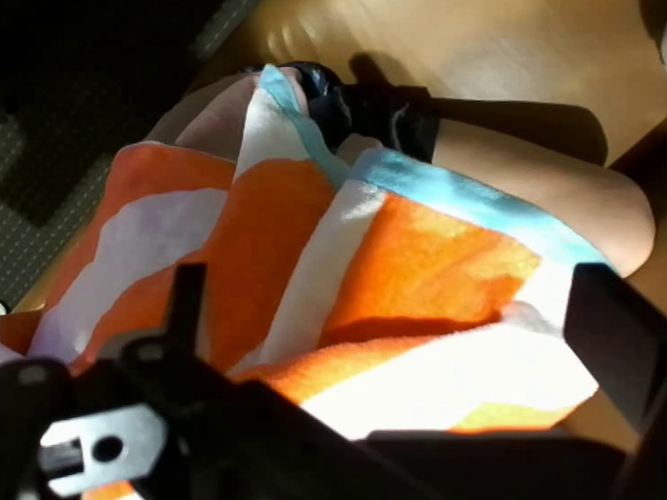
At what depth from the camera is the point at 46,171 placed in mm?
1413

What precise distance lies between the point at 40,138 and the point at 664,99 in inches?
45.98

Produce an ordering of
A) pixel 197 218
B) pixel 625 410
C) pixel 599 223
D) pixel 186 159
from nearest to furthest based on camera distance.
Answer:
pixel 625 410 → pixel 197 218 → pixel 186 159 → pixel 599 223

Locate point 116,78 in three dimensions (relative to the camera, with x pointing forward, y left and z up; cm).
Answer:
(131.3, 44.6, 35.3)

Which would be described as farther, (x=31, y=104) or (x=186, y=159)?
(x=31, y=104)

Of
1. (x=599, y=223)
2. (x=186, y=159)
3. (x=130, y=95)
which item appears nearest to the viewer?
(x=186, y=159)

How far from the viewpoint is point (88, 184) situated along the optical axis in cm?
142.7

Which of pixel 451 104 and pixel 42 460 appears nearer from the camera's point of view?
pixel 42 460

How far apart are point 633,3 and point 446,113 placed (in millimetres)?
241

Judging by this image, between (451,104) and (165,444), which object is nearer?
(165,444)

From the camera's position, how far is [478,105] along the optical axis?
0.837 meters

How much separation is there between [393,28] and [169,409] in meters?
0.772

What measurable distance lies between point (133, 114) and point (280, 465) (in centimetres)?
136.9

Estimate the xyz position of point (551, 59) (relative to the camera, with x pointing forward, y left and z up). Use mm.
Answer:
(817, -259, 229)

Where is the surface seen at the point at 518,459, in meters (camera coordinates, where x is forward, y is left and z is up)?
(0.097, -0.026, -0.030)

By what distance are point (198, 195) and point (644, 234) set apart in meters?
0.494

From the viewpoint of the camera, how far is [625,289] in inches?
5.88

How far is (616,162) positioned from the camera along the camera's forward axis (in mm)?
876

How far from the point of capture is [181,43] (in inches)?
50.45

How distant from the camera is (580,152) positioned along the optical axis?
86.2cm

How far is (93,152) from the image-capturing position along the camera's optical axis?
139.1cm

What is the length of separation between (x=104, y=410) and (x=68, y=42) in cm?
134.7

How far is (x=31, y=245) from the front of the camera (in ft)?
4.941
